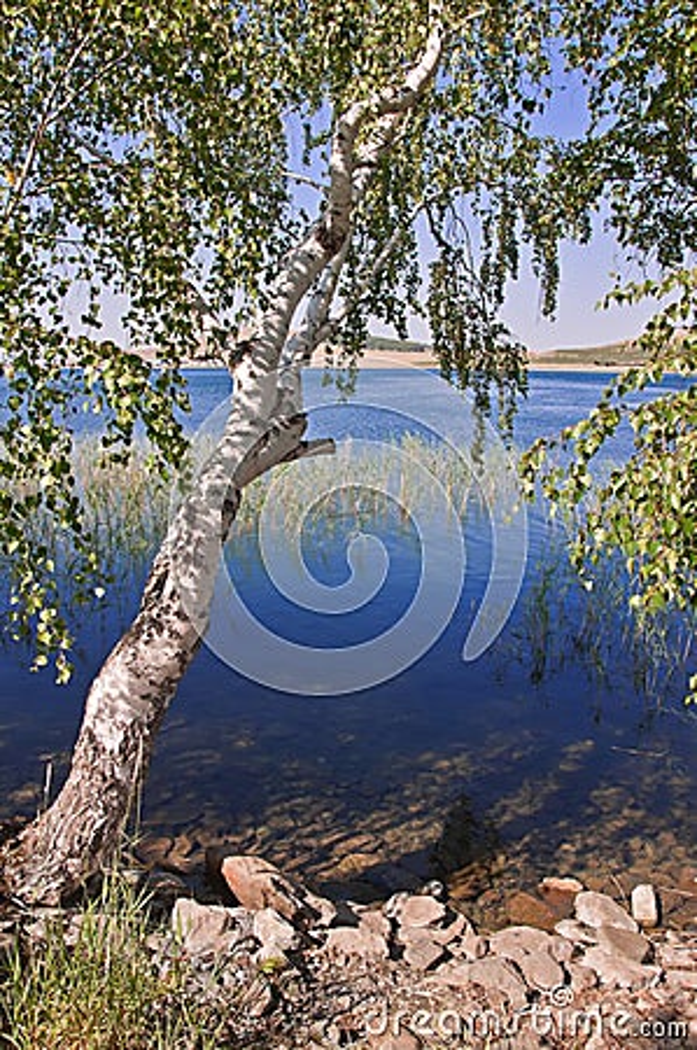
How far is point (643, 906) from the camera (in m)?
5.70
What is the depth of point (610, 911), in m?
5.45
